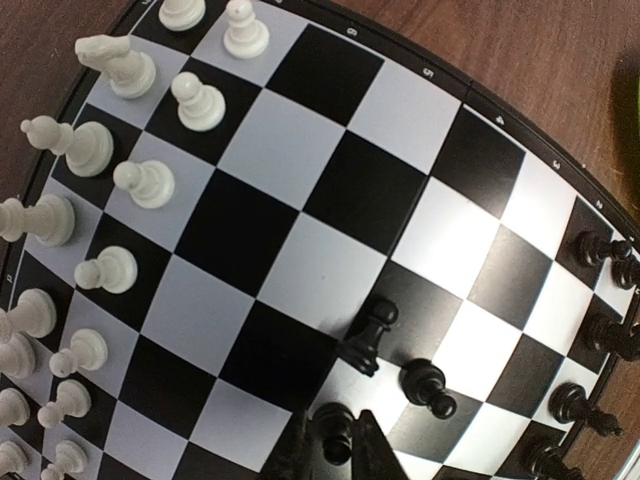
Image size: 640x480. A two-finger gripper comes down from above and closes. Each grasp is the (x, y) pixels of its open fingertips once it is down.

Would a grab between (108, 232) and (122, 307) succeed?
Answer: Yes

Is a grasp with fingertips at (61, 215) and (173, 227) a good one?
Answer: No

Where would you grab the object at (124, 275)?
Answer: [[107, 219], [124, 321]]

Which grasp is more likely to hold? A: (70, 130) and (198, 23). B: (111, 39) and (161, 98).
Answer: B

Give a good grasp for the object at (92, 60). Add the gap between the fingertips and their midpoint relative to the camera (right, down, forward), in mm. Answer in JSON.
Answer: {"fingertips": [[120, 30], [167, 96]], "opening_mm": 40, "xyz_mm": [-65, -65, 92]}

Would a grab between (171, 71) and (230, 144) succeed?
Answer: Yes

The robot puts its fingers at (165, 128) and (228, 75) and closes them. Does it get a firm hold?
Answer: Yes

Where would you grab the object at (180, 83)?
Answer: [[176, 73], [228, 140]]

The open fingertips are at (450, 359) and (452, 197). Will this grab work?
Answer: No

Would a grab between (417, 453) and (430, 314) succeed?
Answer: Yes

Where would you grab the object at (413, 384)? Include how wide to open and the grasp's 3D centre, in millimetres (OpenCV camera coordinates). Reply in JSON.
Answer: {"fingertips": [[393, 341], [451, 423]], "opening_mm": 42, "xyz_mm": [33, 47, 106]}

